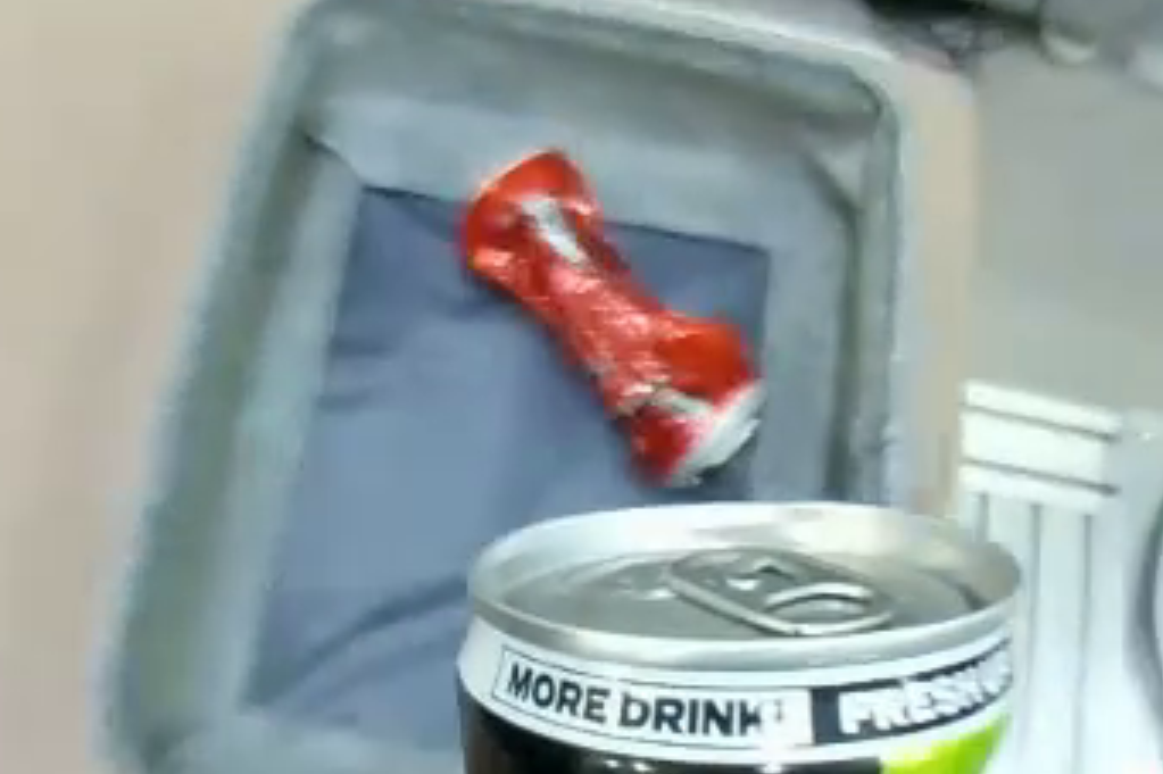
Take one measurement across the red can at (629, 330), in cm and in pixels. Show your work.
Actual span ≈ 12.6 cm
Edges: (498, 176), (734, 453)
Span in the image = sqrt((734 - 498)^2 + (453 - 176)^2) = 364 px
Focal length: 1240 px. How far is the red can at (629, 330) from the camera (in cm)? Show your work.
Distance = focal length * actual span / span in the image = 1240 * 12.6 / 364 = 42.9 cm
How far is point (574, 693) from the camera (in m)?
0.101
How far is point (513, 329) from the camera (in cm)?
45.1
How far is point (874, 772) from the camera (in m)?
0.096
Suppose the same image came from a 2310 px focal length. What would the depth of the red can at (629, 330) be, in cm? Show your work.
Distance = focal length * actual span / span in the image = 2310 * 12.6 / 364 = 80.0 cm
